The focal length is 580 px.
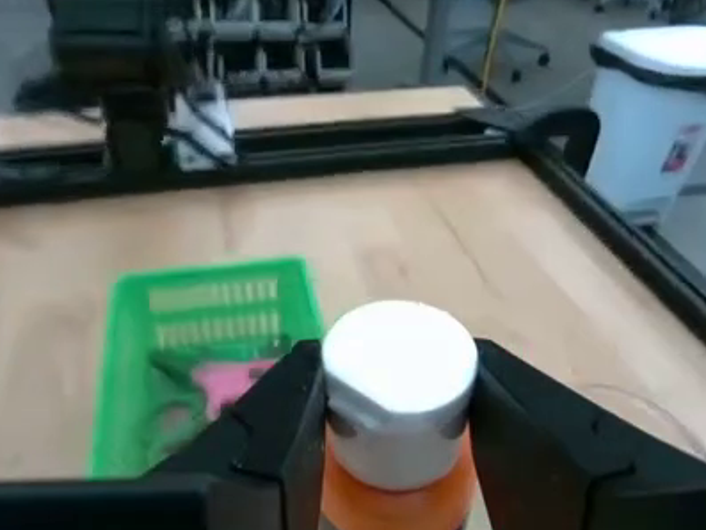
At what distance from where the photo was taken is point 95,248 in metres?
0.438

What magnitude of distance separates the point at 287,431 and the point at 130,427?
237 mm

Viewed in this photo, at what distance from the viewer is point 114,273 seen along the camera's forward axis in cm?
41.5

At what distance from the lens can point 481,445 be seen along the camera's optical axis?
0.090 meters

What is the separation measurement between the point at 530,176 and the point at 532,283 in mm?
162

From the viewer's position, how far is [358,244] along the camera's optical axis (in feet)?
1.504

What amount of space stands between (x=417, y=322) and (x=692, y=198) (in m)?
2.418

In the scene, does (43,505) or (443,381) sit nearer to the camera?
(43,505)

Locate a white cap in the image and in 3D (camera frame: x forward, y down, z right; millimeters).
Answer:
[397, 377], at (93, 18, 7)

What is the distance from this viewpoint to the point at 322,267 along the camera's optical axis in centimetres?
43.4

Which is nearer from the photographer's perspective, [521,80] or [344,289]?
[344,289]

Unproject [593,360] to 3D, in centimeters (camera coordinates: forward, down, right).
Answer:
(37.6, 6.1, 15.5)

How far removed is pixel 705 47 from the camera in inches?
66.26

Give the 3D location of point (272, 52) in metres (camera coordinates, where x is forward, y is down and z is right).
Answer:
(2.029, -0.752, -0.285)

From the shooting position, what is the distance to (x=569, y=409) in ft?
0.248

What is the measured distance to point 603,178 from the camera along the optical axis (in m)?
1.856

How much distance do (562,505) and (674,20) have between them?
307.3 cm

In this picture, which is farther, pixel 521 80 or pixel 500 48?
pixel 500 48
